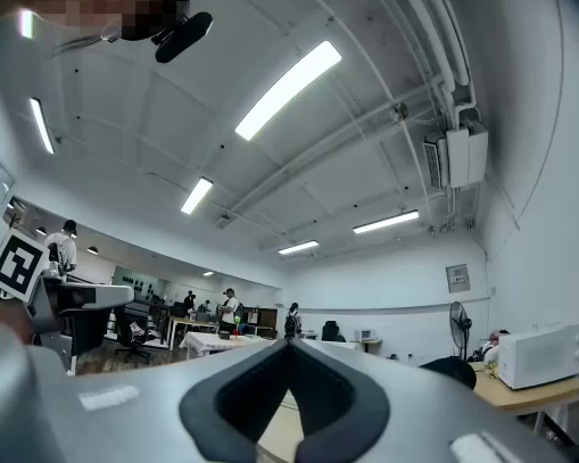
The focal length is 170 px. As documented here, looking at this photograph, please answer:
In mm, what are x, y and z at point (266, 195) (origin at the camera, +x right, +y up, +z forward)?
(-464, 752, 3494)

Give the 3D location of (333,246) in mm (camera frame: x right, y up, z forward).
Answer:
(1379, -446, 5202)

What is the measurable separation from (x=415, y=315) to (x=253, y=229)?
4770 mm

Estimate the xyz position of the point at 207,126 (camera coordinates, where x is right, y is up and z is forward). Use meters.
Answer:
(-1.273, 1.686, 2.387)

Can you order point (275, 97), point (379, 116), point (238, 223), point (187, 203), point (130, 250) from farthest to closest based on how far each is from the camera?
1. point (130, 250)
2. point (238, 223)
3. point (187, 203)
4. point (379, 116)
5. point (275, 97)

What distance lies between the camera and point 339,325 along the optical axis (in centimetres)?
427.8

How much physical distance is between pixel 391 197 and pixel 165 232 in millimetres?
5177

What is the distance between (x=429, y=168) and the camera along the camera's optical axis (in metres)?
1.929

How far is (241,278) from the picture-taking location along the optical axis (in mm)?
4924

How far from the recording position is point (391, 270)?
12.659ft

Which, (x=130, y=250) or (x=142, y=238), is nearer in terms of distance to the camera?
(x=142, y=238)

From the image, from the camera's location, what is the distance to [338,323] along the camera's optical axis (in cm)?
433.0

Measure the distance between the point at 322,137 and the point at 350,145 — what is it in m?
0.436

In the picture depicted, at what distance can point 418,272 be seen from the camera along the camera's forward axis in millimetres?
3387

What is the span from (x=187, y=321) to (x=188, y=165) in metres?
3.531

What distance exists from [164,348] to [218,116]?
4676mm

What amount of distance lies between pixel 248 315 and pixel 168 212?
4.592m

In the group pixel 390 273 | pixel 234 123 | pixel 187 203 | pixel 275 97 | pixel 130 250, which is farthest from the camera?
pixel 130 250

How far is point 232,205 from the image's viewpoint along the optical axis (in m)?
4.091

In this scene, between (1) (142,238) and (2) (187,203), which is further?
(1) (142,238)

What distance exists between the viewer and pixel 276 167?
3064 mm

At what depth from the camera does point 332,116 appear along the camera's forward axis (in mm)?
2116

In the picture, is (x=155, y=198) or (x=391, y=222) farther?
(x=155, y=198)
